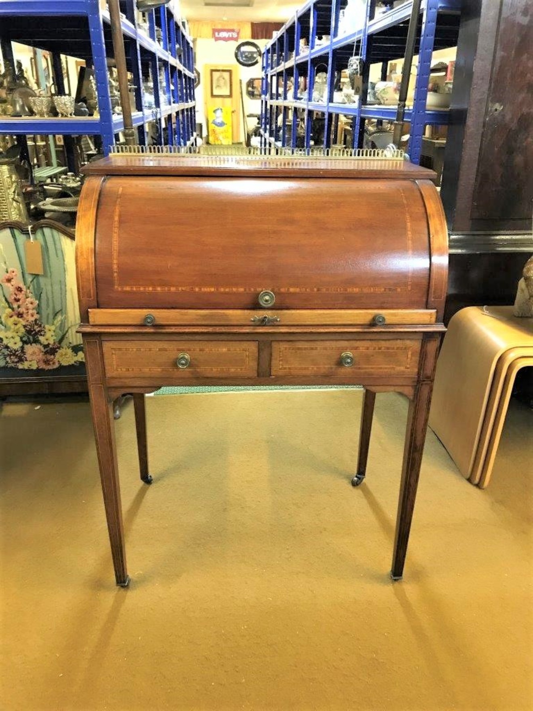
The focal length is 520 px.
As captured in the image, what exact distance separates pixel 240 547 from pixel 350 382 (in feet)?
2.52

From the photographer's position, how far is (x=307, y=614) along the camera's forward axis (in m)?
1.55

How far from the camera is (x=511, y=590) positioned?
1650 millimetres

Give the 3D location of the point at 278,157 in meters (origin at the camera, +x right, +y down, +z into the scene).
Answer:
(0.04, -0.59, 1.56)

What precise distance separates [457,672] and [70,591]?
3.73 feet

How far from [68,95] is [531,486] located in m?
2.83

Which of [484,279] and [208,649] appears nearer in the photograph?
[208,649]

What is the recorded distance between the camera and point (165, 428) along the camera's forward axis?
2.46 metres

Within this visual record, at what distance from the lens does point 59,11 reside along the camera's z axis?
2143mm

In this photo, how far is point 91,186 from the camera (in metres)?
1.29

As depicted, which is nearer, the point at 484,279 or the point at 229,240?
the point at 229,240

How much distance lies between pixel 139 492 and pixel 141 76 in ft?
8.80

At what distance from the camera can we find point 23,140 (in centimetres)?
342

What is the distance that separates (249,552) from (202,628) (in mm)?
316

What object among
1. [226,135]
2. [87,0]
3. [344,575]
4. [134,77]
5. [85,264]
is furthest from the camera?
[226,135]

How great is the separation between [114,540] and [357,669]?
2.52ft

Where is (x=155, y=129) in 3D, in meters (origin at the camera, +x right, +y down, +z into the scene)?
(-1.24, -2.51, 5.81)

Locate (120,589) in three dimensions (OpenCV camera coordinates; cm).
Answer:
(-45, 72, 161)

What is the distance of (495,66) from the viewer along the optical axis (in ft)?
6.82

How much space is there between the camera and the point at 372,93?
10.4 ft

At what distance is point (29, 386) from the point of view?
255 centimetres

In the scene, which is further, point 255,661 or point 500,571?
point 500,571

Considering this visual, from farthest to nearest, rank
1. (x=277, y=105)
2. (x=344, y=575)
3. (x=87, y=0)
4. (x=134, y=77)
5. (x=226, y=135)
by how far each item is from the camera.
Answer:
1. (x=226, y=135)
2. (x=277, y=105)
3. (x=134, y=77)
4. (x=87, y=0)
5. (x=344, y=575)
